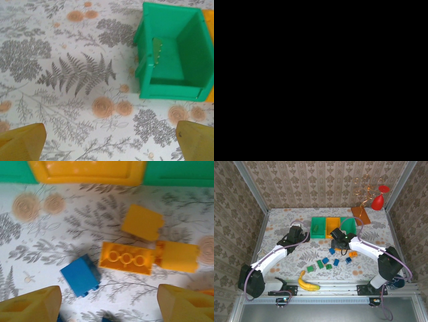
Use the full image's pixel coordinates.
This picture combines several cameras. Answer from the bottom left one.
Which lies nearer to the arm's fingertips, the blue brick near (80, 275) or the orange bin near (87, 172)?

The blue brick is the closer one.

